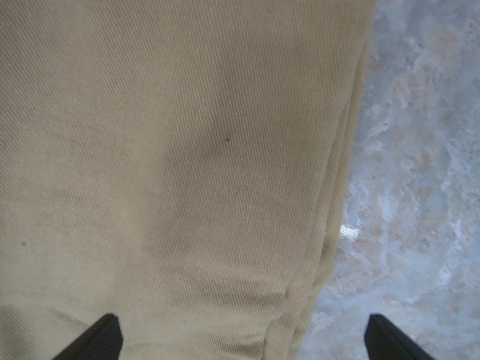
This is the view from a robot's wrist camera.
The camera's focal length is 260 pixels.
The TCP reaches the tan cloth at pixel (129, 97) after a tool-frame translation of 53 millimetres left, 68 millimetres up and 51 millimetres forward.
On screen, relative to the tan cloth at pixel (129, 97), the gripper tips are lower.
